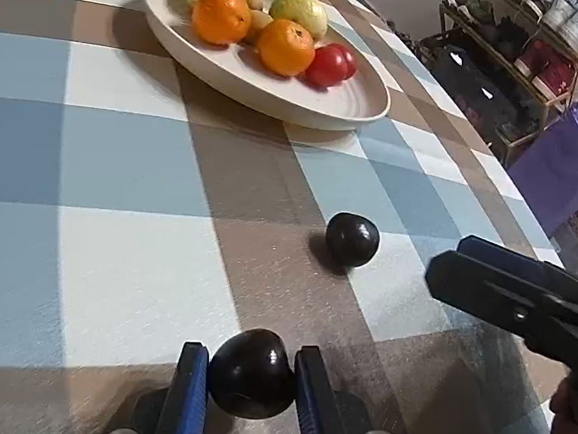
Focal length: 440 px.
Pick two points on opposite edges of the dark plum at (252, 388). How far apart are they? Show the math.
Physical size: about 2.8 cm
Endpoints: (235, 335), (263, 419)
Size in the image = sqrt((263 - 235)^2 + (419 - 335)^2) = 89 px
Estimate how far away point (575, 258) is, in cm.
146.3
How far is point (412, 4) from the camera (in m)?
2.440
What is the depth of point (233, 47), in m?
0.340
